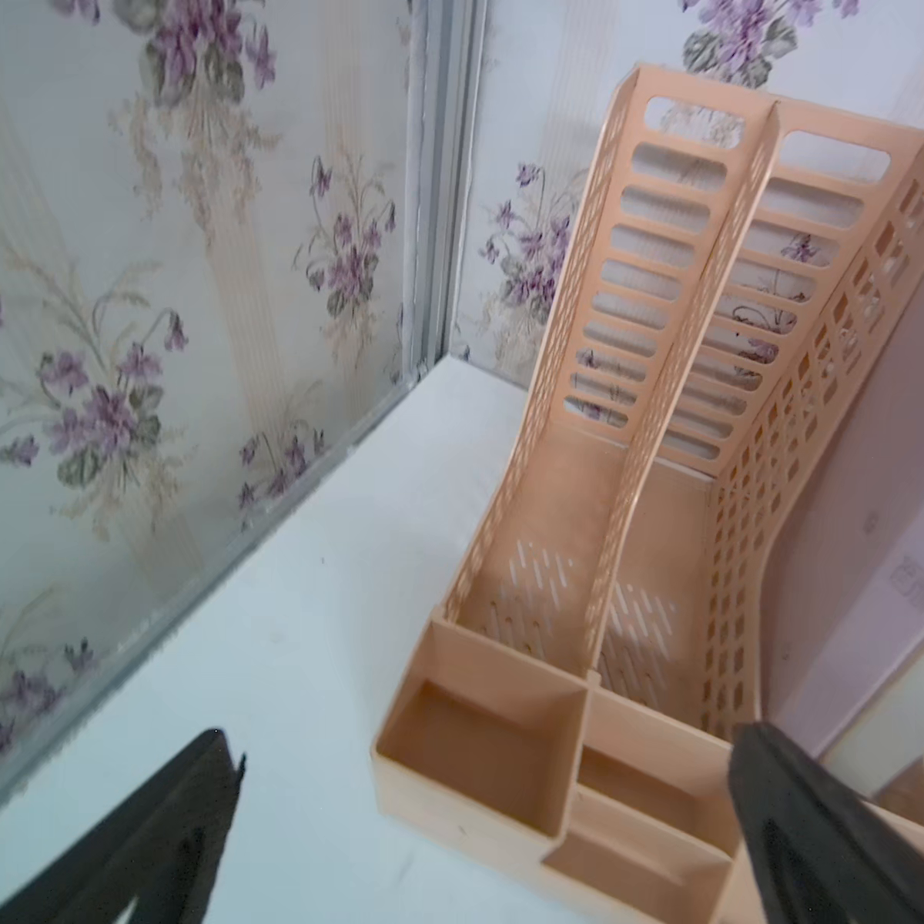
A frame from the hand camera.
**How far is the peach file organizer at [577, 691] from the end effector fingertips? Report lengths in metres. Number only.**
0.161

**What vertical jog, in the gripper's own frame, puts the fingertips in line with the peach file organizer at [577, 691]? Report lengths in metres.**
down: 0.113

